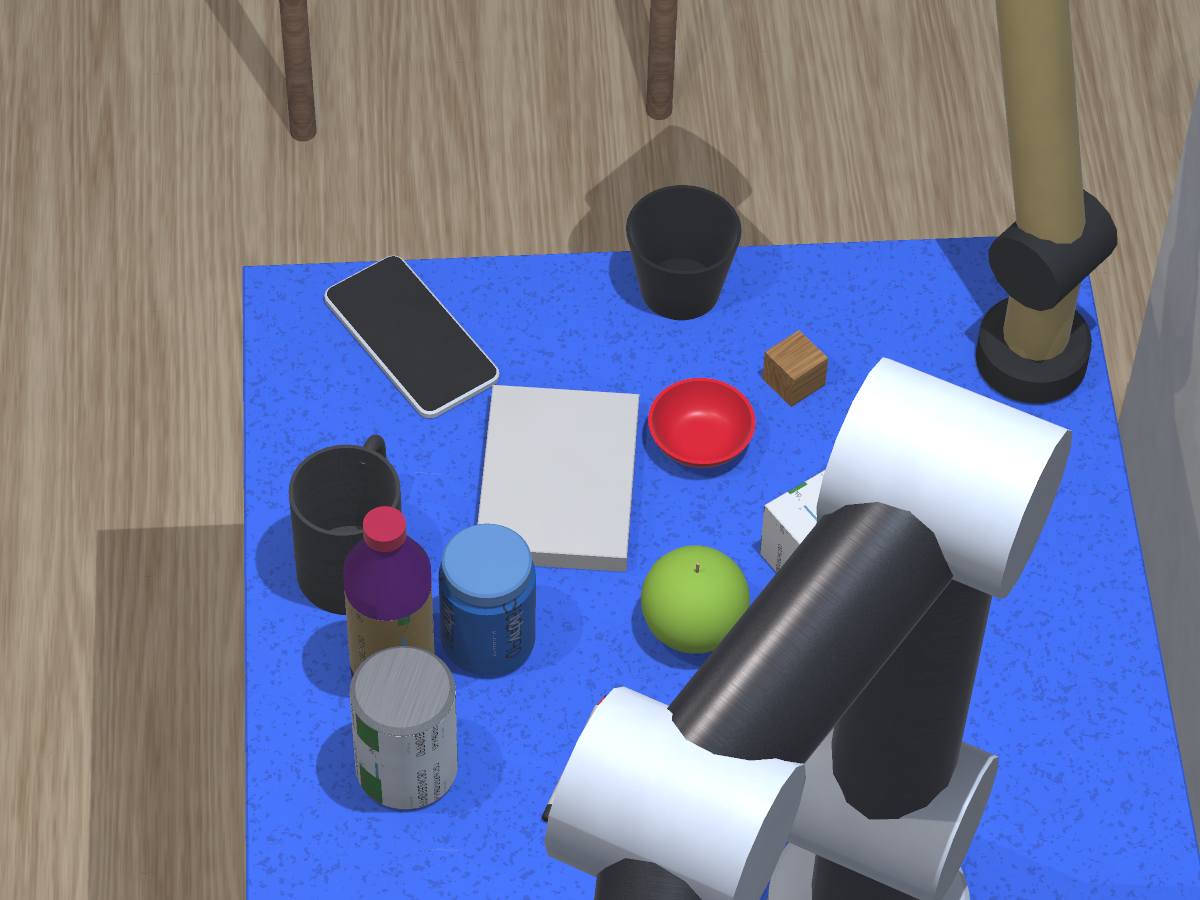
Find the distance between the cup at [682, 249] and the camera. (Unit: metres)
2.78 meters
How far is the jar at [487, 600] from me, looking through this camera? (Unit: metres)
2.47 meters
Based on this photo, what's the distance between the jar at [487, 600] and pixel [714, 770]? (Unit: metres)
0.54 meters
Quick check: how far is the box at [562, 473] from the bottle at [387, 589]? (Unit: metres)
0.26 meters
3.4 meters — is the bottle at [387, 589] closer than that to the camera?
yes
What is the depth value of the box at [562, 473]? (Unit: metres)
2.64 meters
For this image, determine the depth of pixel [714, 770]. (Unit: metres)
1.95 meters
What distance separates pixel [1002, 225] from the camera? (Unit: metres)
3.61 meters
